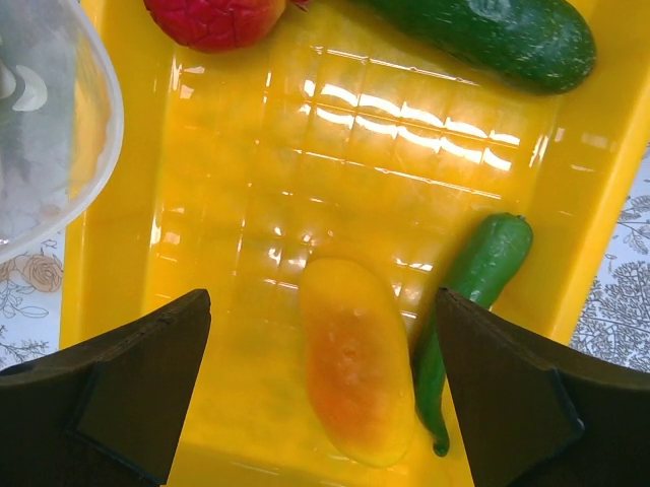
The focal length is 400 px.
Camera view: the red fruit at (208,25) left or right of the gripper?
Left.
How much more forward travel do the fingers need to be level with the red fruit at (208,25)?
10.2 centimeters.
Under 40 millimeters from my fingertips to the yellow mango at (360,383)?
No.
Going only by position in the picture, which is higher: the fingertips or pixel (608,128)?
Pixel (608,128).
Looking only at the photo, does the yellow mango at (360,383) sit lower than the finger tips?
Yes.
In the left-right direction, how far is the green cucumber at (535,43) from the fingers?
Right: 9.6 centimeters.
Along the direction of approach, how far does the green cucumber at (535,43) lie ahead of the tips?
10.4 centimeters.
